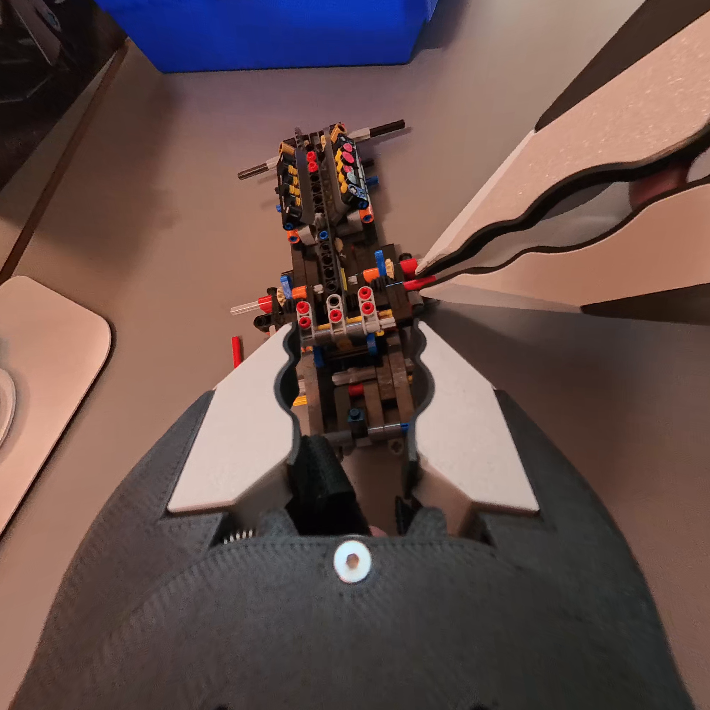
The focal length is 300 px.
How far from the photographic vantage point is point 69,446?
20.9 centimetres

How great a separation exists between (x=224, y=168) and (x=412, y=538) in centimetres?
29.2

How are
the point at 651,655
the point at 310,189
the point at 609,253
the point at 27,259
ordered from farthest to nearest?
the point at 27,259 → the point at 310,189 → the point at 609,253 → the point at 651,655

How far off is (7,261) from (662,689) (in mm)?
470

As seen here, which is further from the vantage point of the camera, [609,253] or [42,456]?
[42,456]

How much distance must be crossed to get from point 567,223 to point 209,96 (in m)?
0.322

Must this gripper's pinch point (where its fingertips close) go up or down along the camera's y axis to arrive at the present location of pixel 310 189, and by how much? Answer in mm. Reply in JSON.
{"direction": "up", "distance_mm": 82}

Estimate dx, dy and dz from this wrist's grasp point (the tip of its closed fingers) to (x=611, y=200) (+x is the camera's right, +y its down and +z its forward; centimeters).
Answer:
(13.9, -6.8, 0.9)

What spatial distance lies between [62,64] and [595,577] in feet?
1.844

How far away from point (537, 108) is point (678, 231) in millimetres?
164

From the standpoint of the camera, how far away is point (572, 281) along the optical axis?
9.7 cm

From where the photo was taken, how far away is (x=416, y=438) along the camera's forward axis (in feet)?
0.248

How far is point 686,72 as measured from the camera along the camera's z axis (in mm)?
73

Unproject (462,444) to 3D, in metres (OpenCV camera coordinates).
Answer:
(0.027, 0.022, 0.074)

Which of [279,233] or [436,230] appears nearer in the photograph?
[436,230]

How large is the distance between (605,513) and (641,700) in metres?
0.029

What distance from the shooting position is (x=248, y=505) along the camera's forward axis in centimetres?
6.4

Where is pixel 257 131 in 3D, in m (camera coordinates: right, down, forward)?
(-0.080, -0.185, 0.246)

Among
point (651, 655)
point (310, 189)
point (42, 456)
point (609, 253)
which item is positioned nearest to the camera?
point (651, 655)

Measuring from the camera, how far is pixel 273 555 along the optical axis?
50 millimetres

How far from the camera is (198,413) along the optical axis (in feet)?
0.272

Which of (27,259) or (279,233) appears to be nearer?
(279,233)

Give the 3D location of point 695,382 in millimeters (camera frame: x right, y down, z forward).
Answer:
(149, 12, 130)

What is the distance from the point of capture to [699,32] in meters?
0.071

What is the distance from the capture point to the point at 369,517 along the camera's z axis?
0.490 feet

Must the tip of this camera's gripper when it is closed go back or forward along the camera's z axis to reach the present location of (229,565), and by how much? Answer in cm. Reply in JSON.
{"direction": "back", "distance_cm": 10.3}

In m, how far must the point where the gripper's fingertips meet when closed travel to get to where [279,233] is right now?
0.108
